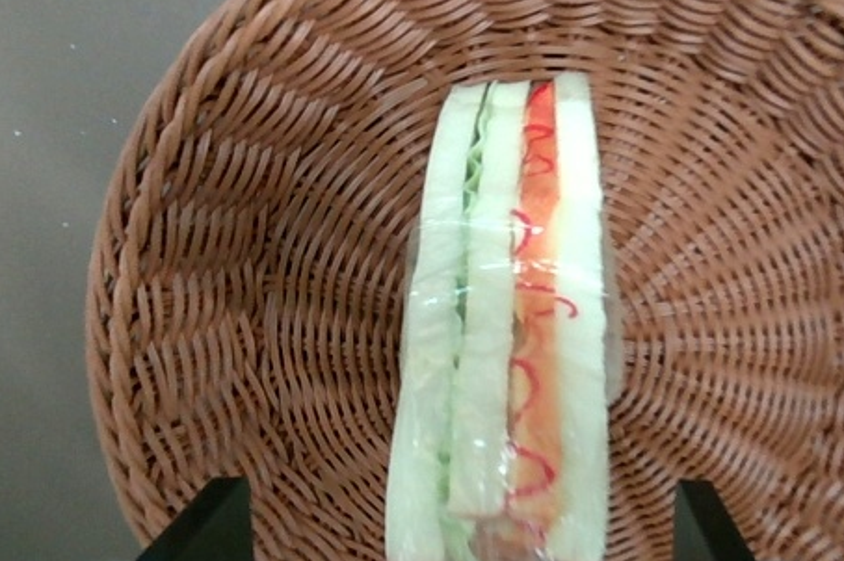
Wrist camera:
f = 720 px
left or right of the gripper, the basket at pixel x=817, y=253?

right

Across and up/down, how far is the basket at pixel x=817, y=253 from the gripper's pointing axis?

118 millimetres to the right, 39 millimetres up

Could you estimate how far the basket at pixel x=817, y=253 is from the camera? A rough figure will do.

about 258 millimetres

